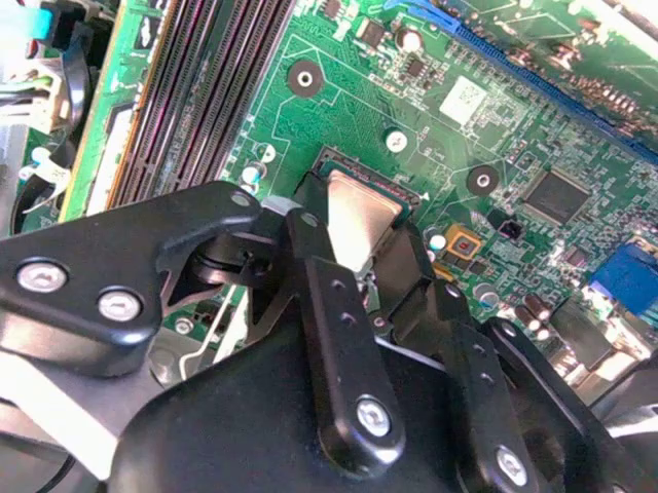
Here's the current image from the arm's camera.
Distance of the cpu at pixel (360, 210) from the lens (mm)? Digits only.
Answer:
153
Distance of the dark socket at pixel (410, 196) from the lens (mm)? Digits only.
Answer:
156
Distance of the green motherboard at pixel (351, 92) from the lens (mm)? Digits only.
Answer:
141
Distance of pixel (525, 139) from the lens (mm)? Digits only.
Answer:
148
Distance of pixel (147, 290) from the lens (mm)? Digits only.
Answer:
70
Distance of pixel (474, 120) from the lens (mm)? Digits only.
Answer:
145
